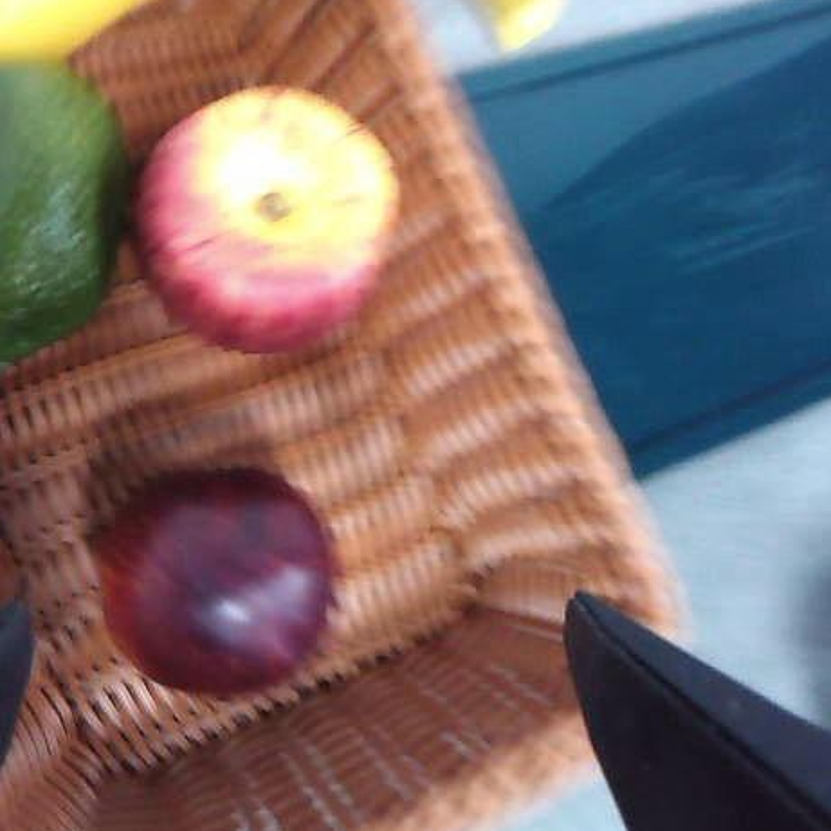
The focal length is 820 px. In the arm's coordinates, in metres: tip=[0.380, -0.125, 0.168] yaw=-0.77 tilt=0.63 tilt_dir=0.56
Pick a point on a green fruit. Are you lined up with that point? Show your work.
Green fruit: pixel (9, 208)
Spot straight below the gripper: (252, 626)
Offset right in the image ≈ -0.063 m
Offset up in the image ≈ 0.102 m
Image right, in the arm's axes = (cos(yaw), sin(yaw)) = (cos(-0.77), sin(-0.77)) = (0.718, -0.696)
Image up, in the arm's axes = (-sin(yaw), cos(yaw)) = (0.696, 0.718)
Move = offset right × image right + offset up × image up = -0.063 × (0.718, -0.696) + 0.102 × (0.696, 0.718) = (0.026, 0.117) m
Target = tip + move = (0.380, -0.125) + (0.026, 0.117) = (0.406, -0.008) m
Distance to move = √(0.026² + 0.117²) = 0.120 m
Lined up (within 0.02 m)? 0.120 ≥ 0.02, so no
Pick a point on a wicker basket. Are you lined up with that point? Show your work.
Wicker basket: pixel (469, 444)
Spot straight below the gripper: (252, 626)
Offset right in the image ≈ 0.071 m
Offset up in the image ≈ 0.055 m
Image right, in the arm's axes = (cos(yaw), sin(yaw)) = (cos(-0.77), sin(-0.77)) = (0.718, -0.696)
Image up, in the arm's axes = (-sin(yaw), cos(yaw)) = (0.696, 0.718)
Move = offset right × image right + offset up × image up = 0.071 × (0.718, -0.696) + 0.055 × (0.696, 0.718) = (0.089, -0.010) m
Target = tip + move = (0.380, -0.125) + (0.089, -0.010) = (0.469, -0.135) m
Distance to move = √(0.089² + (-0.010)²) = 0.090 m
Lined up (within 0.02 m)? 0.090 ≥ 0.02, so no
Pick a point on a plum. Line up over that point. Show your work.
Plum: pixel (220, 575)
Spot straight below the gripper: (252, 626)
Offset right in the image ≈ -0.008 m
Offset up in the image ≈ 0.011 m
Image right, in the arm's axes = (cos(yaw), sin(yaw)) = (cos(-0.77), sin(-0.77)) = (0.718, -0.696)
Image up, in the arm's axes = (-sin(yaw), cos(yaw)) = (0.696, 0.718)
Move = offset right × image right + offset up × image up = -0.008 × (0.718, -0.696) + 0.011 × (0.696, 0.718) = (0.002, 0.013) m
Target = tip + move = (0.380, -0.125) + (0.002, 0.013) = (0.382, -0.112) m
Distance to move = √(0.002² + 0.013²) = 0.013 m
Lined up to begin with (within 0.02 m)? 0.013 < 0.02, so yes
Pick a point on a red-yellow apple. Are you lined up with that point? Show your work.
Red-yellow apple: pixel (267, 215)
Spot straight below the gripper: (252, 626)
Offset right in the image ≈ 0.002 m
Offset up in the image ≈ 0.102 m
Image right, in the arm's axes = (cos(yaw), sin(yaw)) = (cos(-0.77), sin(-0.77)) = (0.718, -0.696)
Image up, in the arm's axes = (-sin(yaw), cos(yaw)) = (0.696, 0.718)
Move = offset right × image right + offset up × image up = 0.002 × (0.718, -0.696) + 0.102 × (0.696, 0.718) = (0.072, 0.072) m
Target = tip + move = (0.380, -0.125) + (0.072, 0.072) = (0.452, -0.053) m
Distance to move = √(0.072² + 0.072²) = 0.102 m
Lined up (within 0.02 m)? 0.102 ≥ 0.02, so no
